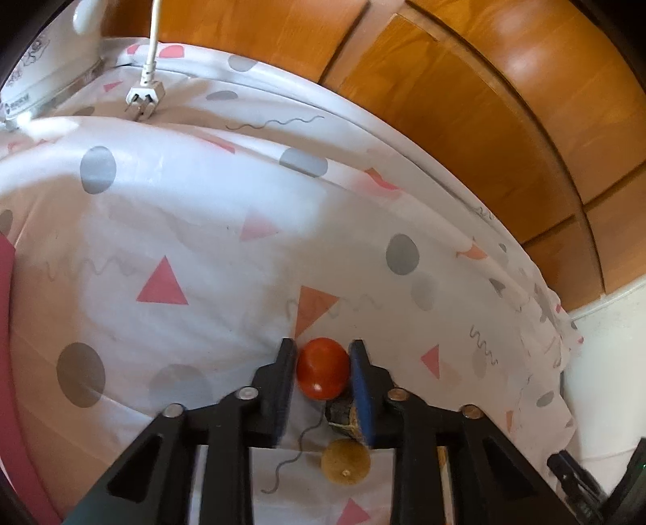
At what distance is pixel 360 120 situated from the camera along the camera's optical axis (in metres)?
0.209

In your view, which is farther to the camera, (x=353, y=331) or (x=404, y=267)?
(x=404, y=267)

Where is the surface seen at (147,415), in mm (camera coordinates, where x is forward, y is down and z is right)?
(81, 62, -80)

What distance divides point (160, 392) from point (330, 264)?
0.402 ft

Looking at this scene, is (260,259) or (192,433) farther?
(260,259)

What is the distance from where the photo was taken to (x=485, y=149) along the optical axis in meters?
0.214

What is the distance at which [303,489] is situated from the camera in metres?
0.098

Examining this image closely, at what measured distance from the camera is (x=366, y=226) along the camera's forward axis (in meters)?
0.170

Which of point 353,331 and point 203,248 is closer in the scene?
point 203,248

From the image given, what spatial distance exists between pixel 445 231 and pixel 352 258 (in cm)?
8.7

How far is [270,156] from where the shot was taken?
13.6 centimetres

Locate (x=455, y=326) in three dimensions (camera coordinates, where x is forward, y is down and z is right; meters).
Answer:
(0.196, 0.040, 0.119)

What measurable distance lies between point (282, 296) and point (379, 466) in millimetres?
124

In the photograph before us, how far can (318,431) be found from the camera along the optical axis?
116 mm

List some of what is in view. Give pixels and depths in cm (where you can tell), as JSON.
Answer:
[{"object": "yellow-brown round fruit", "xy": [346, 461], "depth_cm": 9.7}, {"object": "small red tomato-like fruit", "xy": [323, 374], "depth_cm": 10.6}, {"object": "patterned cloth", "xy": [182, 242], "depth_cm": 11.8}, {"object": "white iron", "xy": [45, 69]}]

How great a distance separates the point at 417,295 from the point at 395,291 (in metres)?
0.023

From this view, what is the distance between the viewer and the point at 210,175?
4.89 inches

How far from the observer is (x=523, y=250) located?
311mm
